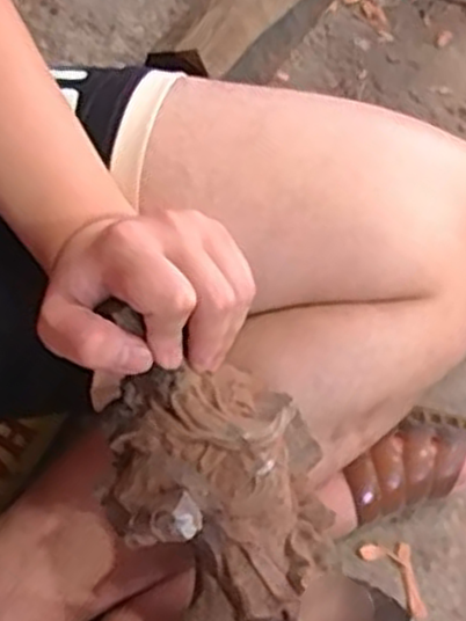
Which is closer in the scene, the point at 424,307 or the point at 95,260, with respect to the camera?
the point at 95,260

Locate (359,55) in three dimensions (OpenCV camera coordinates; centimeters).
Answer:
(12.8, -25.7, 86.9)

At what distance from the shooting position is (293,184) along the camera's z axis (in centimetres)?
48.1

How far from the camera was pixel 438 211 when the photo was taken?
0.491m

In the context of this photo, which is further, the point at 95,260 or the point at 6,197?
the point at 6,197

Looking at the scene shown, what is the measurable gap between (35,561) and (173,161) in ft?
0.809

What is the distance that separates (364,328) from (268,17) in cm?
45.2

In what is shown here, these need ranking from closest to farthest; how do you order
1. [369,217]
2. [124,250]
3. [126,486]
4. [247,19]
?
[124,250]
[126,486]
[369,217]
[247,19]

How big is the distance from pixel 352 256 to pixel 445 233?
59mm

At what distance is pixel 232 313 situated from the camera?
1.303 feet

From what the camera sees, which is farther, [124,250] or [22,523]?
[22,523]

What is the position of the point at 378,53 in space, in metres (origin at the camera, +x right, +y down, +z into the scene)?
(0.147, -0.259, 0.869)

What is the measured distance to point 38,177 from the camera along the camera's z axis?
439mm

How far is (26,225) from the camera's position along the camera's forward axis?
44.6 cm

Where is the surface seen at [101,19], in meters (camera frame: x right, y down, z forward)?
(-0.130, -0.289, 0.869)

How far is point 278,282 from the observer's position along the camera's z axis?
0.484 meters

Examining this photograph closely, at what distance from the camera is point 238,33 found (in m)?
0.809

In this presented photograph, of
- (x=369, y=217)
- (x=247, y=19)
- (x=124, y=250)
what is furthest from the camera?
(x=247, y=19)

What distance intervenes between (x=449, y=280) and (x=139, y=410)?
198 millimetres

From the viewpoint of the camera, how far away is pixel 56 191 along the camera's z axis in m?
0.440

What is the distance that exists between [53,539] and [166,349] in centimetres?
17.8

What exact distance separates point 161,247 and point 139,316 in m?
0.033

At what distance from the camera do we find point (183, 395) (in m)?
0.414
